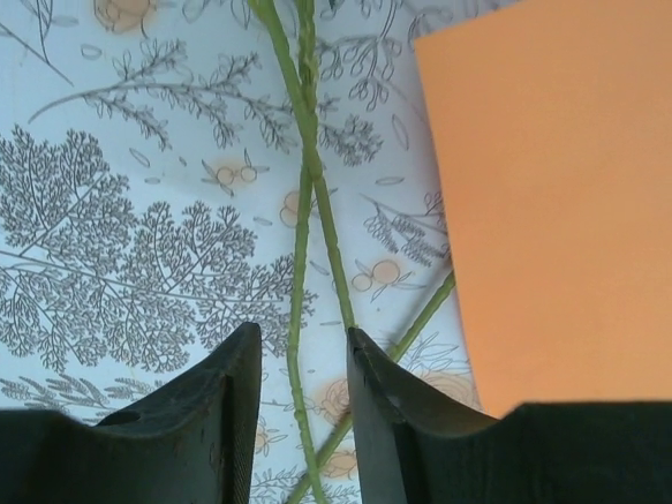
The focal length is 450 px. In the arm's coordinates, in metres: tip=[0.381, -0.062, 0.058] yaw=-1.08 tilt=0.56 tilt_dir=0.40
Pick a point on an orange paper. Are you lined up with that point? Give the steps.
Orange paper: at (548, 92)
Going straight down, the gripper lands at: (297, 287)
Gap right in the image ≈ 0.093 m
Gap up in the image ≈ 0.077 m
Image right, in the arm's axes = (cos(yaw), sin(yaw)) = (cos(-1.08), sin(-1.08)) = (0.471, -0.882)
Image up, in the arm's axes = (-sin(yaw), cos(yaw)) = (0.882, 0.471)
Move = gap right × image right + gap up × image up = 0.093 × (0.471, -0.882) + 0.077 × (0.882, 0.471) = (0.112, -0.046) m
New position = tip + move = (0.381, -0.062) + (0.112, -0.046) = (0.493, -0.108) m
Length of the move = √(0.112² + (-0.046)²) = 0.121 m
Lined up (within 0.02 m)? 0.121 ≥ 0.02, so no
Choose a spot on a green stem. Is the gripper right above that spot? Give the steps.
Green stem: at (443, 293)
Going straight down, the gripper lands at: (297, 287)
Gap right in the image ≈ 0.063 m
Gap up in the image ≈ -0.003 m
Image right, in the arm's axes = (cos(yaw), sin(yaw)) = (cos(-1.08), sin(-1.08)) = (0.471, -0.882)
Image up, in the arm's axes = (-sin(yaw), cos(yaw)) = (0.882, 0.471)
Move = gap right × image right + gap up × image up = 0.063 × (0.471, -0.882) + (-0.003) × (0.882, 0.471) = (0.027, -0.057) m
New position = tip + move = (0.381, -0.062) + (0.027, -0.057) = (0.408, -0.119) m
Length of the move = √(0.027² + (-0.057)²) = 0.063 m
Lined up (within 0.02 m)? 0.063 ≥ 0.02, so no
